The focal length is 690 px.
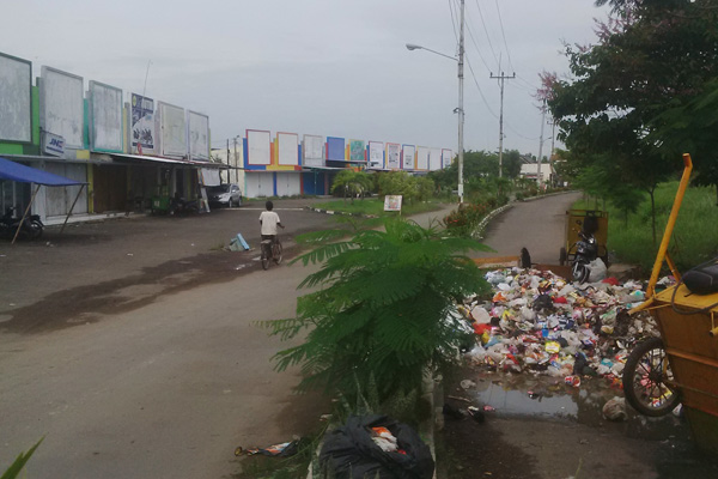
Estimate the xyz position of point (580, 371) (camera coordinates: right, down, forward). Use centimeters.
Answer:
(233, 139, 727)

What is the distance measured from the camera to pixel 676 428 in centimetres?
575

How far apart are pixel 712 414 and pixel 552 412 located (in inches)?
62.9

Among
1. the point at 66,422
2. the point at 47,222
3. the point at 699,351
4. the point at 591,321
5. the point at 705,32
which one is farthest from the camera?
the point at 47,222

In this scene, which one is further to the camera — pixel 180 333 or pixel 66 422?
pixel 180 333

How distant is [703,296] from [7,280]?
12.7 meters

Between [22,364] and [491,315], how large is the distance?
5.68 meters

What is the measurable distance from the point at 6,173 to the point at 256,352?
1354 cm

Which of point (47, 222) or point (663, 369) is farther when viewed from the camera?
point (47, 222)

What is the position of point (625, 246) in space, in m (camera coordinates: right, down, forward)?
(6.19, 0.15, 16.11)

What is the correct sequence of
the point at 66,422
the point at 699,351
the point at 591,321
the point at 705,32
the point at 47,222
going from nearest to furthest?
the point at 699,351 → the point at 66,422 → the point at 591,321 → the point at 705,32 → the point at 47,222

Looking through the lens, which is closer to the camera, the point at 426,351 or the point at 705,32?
the point at 426,351

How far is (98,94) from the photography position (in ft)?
98.4

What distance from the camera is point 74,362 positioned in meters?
7.84

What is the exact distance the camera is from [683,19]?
10555mm

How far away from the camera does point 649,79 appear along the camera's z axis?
1095 centimetres

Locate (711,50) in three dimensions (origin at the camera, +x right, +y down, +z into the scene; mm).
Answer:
(5542, -2964, 10898)

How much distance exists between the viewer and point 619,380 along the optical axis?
6.91 meters

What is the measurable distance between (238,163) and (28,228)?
43.3m

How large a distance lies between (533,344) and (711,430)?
3.06 m

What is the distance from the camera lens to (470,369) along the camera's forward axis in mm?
7539

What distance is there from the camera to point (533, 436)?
5637mm

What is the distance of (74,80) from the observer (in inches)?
1105
